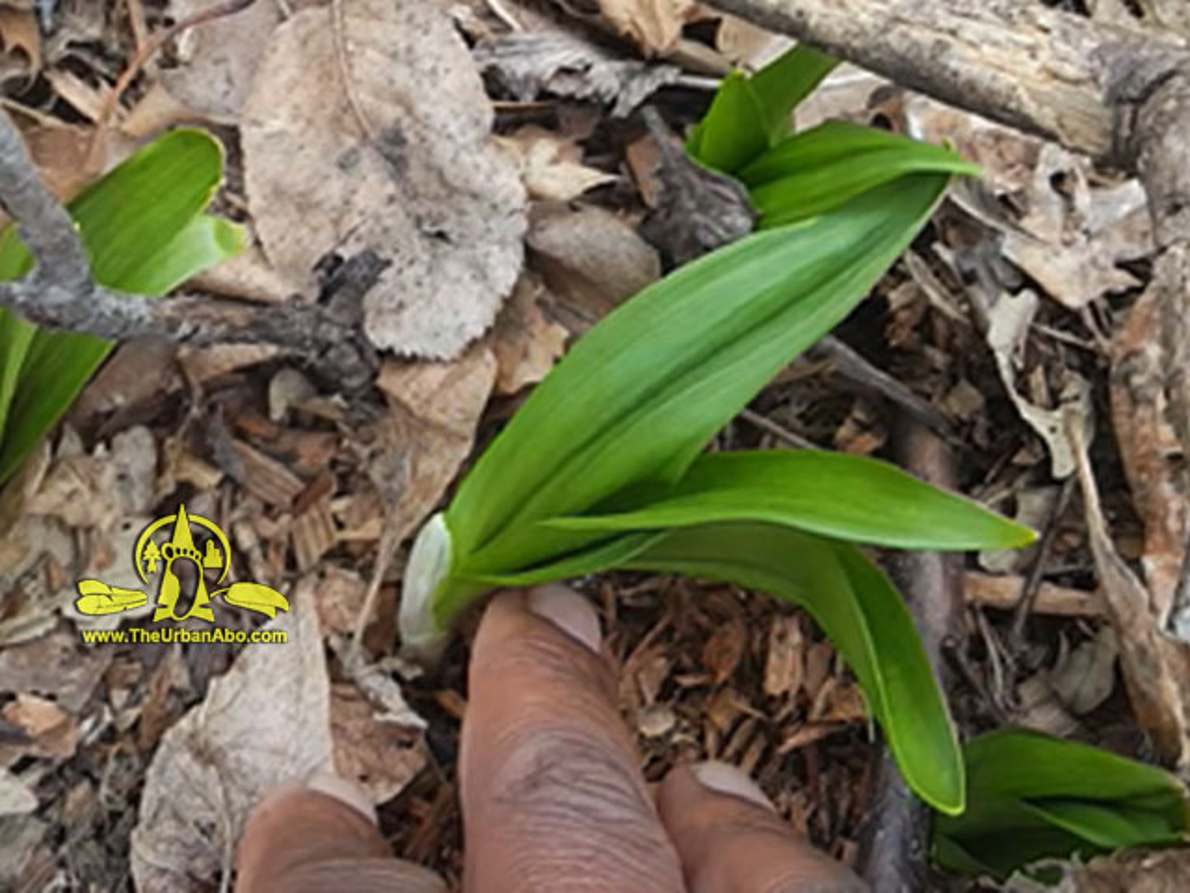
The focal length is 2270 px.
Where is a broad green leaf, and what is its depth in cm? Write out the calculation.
Location: (670, 374)
Edge pixels: (454, 546), (941, 177)
Span in pixels = √((941 - 454)² + (546 - 177)²) = 611 px
Actual span ≈ 6.7 cm
Depth = focal length × actual span / span in pixels = 2270 × 6.7 / 611 = 24.9 cm
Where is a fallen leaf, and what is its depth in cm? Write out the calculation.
Location: (569, 69)
Edge pixels: (475, 53), (674, 82)
Span in pixels = √((674 - 475)² + (82 - 53)²) = 201 px
Actual span ≈ 2.6 cm
Depth = focal length × actual span / span in pixels = 2270 × 2.6 / 201 = 29.4 cm
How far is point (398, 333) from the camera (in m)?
0.278
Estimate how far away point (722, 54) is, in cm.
30.3
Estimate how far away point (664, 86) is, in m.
0.300
